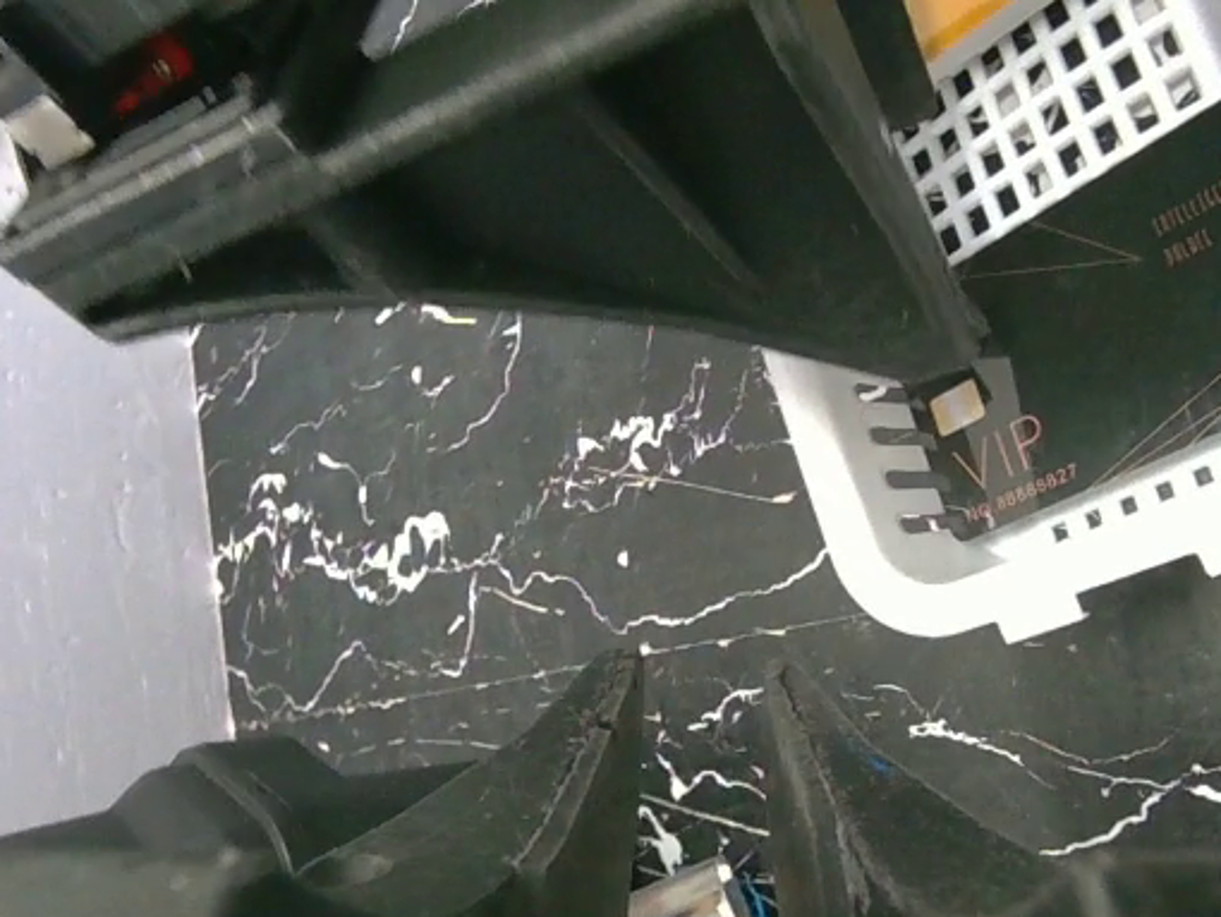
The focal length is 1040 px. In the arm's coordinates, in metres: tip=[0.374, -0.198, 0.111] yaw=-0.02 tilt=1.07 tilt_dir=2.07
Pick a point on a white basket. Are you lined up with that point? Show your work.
White basket: at (1215, 503)
Going straight down, the gripper lands at: (1003, 636)
Offset right in the picture ≈ 0.054 m
Offset up in the picture ≈ 0.026 m
Picture right, in the arm's axes = (cos(yaw), sin(yaw)) = (cos(-0.02), sin(-0.02)) = (1.000, -0.020)
Picture up, in the arm's axes = (-sin(yaw), cos(yaw)) = (0.020, 1.000)
Move = offset right × picture right + offset up × picture up = 0.054 × (1.000, -0.020) + 0.026 × (0.020, 1.000) = (0.055, 0.025) m
Goal = tip + move = (0.374, -0.198) + (0.055, 0.025) = (0.429, -0.173) m
Distance to move = √(0.055² + 0.025²) = 0.060 m
Lined up (within 0.02 m)? 0.060 ≥ 0.02, so no
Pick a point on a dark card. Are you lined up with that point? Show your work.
Dark card: at (1167, 329)
Going straight down, the gripper lands at: (1003, 636)
Offset right in the picture ≈ 0.038 m
Offset up in the picture ≈ 0.058 m
Picture right, in the arm's axes = (cos(yaw), sin(yaw)) = (cos(-0.02), sin(-0.02)) = (1.000, -0.020)
Picture up, in the arm's axes = (-sin(yaw), cos(yaw)) = (0.020, 1.000)
Move = offset right × picture right + offset up × picture up = 0.038 × (1.000, -0.020) + 0.058 × (0.020, 1.000) = (0.039, 0.057) m
Goal = tip + move = (0.374, -0.198) + (0.039, 0.057) = (0.413, -0.141) m
Distance to move = √(0.039² + 0.057²) = 0.069 m
Lined up (within 0.02 m)? 0.069 ≥ 0.02, so no
